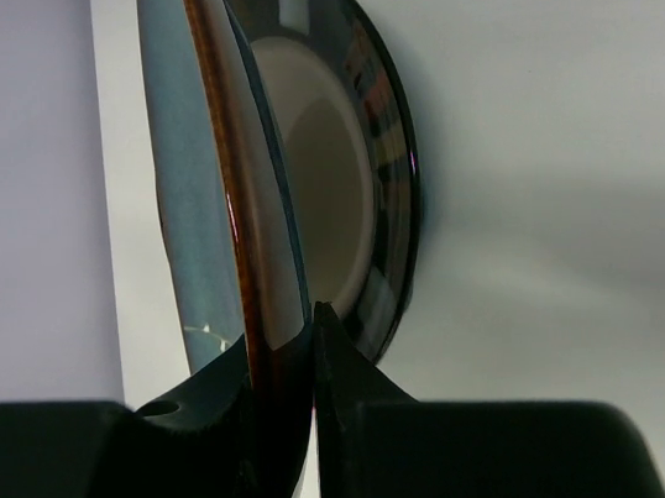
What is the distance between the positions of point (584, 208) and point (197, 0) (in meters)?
0.137

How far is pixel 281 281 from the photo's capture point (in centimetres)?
9.9

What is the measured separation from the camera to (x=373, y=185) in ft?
0.648

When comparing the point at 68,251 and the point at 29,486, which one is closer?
the point at 29,486

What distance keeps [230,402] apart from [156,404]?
12 mm

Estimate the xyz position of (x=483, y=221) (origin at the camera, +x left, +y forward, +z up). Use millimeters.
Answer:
(-60, 195, 11)

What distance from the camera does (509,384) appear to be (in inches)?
7.62

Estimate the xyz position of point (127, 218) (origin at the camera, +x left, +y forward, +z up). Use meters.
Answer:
(0.197, 0.463, 0.030)

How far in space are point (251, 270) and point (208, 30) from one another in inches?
1.91

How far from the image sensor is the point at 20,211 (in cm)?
46.7

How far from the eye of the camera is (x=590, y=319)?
16.9 cm

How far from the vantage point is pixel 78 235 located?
1.667ft

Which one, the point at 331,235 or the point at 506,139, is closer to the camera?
the point at 506,139

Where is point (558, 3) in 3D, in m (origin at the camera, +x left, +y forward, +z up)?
(-0.076, 0.165, 0.083)

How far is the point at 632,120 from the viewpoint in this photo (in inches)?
6.04

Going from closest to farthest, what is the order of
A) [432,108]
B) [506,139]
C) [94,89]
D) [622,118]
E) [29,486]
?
[29,486] < [622,118] < [506,139] < [432,108] < [94,89]

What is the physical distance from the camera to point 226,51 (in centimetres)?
9.7

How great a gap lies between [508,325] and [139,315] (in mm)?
384

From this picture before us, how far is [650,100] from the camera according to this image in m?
0.149

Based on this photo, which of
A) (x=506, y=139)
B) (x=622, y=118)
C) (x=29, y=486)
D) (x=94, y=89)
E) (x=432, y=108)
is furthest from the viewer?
(x=94, y=89)

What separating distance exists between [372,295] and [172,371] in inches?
11.50

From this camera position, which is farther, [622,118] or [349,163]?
[349,163]

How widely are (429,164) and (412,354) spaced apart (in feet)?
0.285
